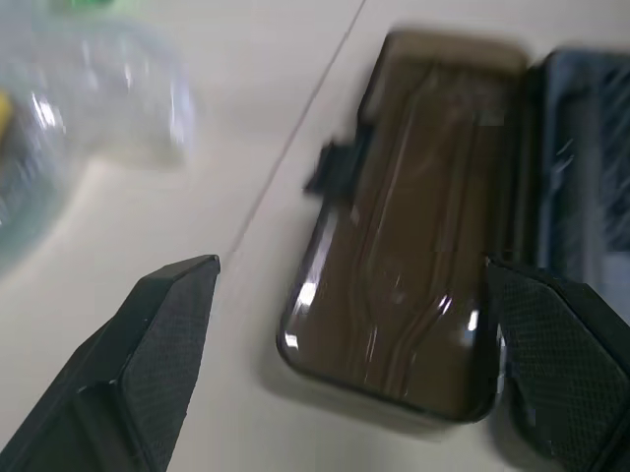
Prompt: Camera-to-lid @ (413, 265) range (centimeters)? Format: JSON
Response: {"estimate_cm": 16.8}

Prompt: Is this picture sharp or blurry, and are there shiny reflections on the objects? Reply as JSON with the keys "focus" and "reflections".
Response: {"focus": "blurry", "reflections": true}

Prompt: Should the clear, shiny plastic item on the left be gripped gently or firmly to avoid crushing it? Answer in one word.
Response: Gently

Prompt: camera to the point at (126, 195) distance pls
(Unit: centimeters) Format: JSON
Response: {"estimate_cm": 21.6}

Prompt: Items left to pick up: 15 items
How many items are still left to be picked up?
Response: 15 items

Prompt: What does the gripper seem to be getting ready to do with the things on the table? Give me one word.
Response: Grasping

